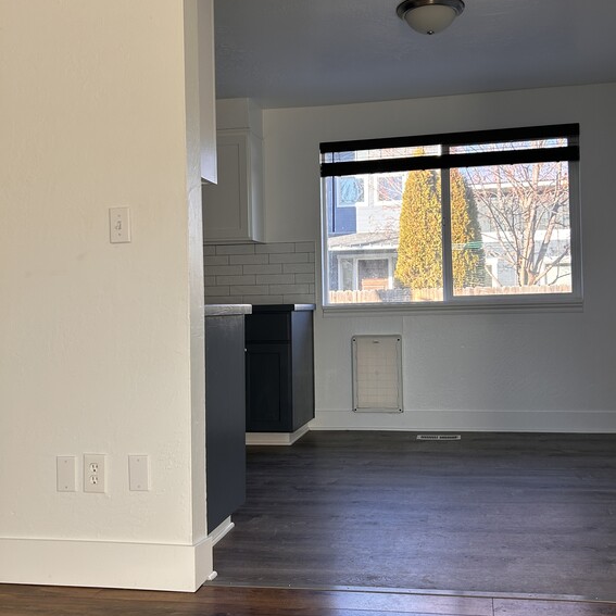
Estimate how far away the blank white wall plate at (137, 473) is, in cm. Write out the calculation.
Edges: (138, 454), (139, 492)
Real span ~ 11.9 cm
Span in pixels = sqrt((139 - 138)**2 + (492 - 454)**2) = 38 px
Focal length ~ 690 px
Distance from the camera = focal length * real span / span in pixels = 690 * 11.9 / 38 = 216.1 cm
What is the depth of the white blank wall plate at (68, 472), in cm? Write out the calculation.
Edges: (67, 455), (67, 492)
Real span ~ 12.0 cm
Span in pixels = 492 - 455 = 37 px
Distance from the camera = focal length * real span / span in pixels = 690 * 12.0 / 37 = 223.8 cm
